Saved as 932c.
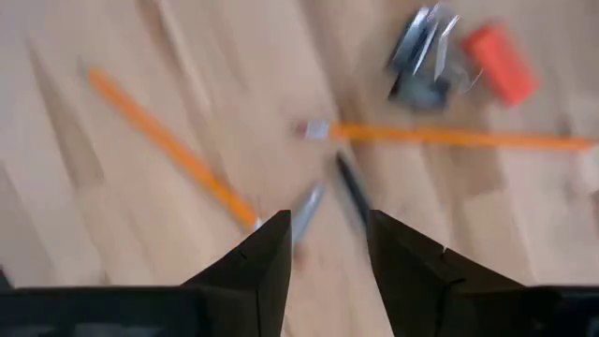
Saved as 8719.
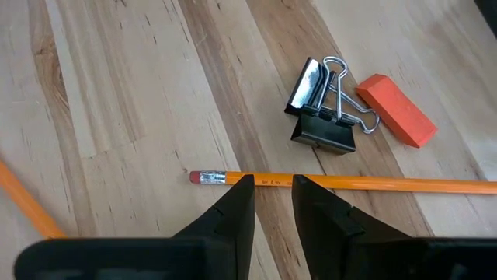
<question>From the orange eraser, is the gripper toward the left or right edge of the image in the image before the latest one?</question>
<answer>Left.</answer>
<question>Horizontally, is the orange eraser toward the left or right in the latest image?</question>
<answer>Right.</answer>
